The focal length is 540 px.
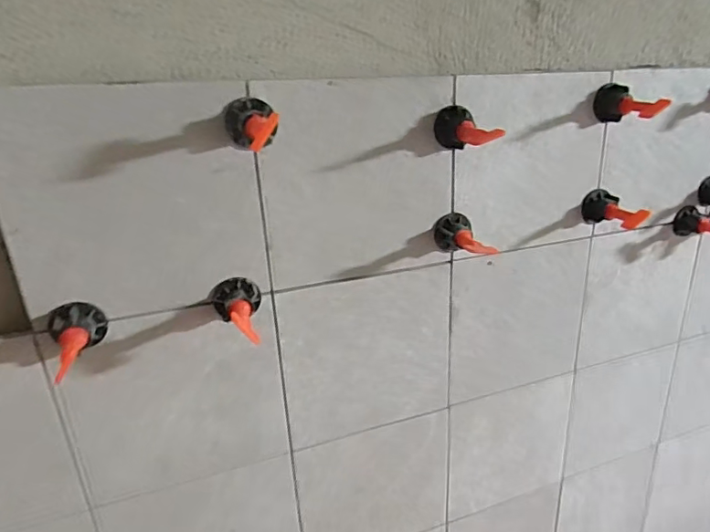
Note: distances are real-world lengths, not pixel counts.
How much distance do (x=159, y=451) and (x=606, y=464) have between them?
504mm

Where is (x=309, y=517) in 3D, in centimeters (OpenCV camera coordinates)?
(-4.0, 23.2, 49.9)

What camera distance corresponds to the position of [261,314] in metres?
0.41

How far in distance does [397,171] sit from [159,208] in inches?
6.61

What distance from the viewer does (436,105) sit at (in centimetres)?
40.1

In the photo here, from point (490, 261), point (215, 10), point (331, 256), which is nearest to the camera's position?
point (215, 10)

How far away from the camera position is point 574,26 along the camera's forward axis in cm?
43.6

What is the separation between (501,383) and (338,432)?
0.550 ft

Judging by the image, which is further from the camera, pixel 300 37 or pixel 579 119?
pixel 579 119

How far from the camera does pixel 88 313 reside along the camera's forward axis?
373mm

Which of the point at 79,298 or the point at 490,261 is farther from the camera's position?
the point at 490,261

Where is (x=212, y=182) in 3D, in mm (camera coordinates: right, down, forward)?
(-93, -55, 374)

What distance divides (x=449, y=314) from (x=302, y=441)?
16.7 cm

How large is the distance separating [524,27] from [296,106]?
20.3 centimetres

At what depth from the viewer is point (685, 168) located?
19.60 inches

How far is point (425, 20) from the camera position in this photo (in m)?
0.40

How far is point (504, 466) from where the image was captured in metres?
0.57

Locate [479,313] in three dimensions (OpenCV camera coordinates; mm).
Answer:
(115, 44, 482)

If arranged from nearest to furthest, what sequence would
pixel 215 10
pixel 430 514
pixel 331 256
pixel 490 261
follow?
pixel 215 10
pixel 331 256
pixel 490 261
pixel 430 514

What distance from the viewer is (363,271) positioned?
42.6 centimetres

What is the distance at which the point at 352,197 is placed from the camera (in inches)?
15.90

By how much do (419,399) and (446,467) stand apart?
0.318 ft

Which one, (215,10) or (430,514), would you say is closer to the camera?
(215,10)
